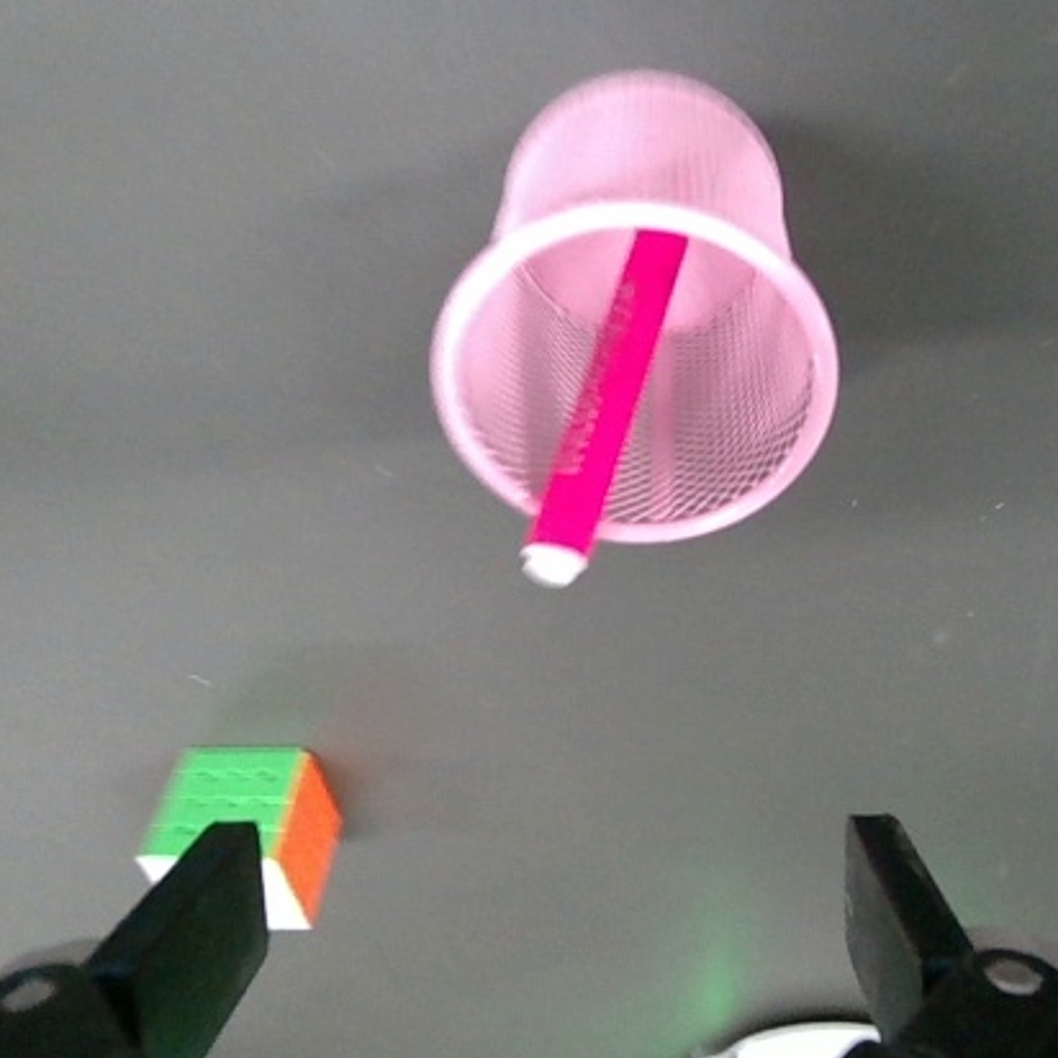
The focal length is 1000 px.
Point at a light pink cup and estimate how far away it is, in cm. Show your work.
Pixel: (640, 150)
Edges: (492, 243), (836, 400)
Apparent size = √((836 − 492)² + (400 − 243)²) = 378 px
Actual size ≈ 8.2 cm
Depth = focal length × actual size / apparent size = 1000 × 8.2 / 378 = 21.7 cm
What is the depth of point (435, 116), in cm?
27.6
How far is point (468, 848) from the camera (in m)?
0.517
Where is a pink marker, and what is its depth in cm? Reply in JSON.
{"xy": [558, 545], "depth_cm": 22.6}
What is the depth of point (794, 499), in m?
0.361
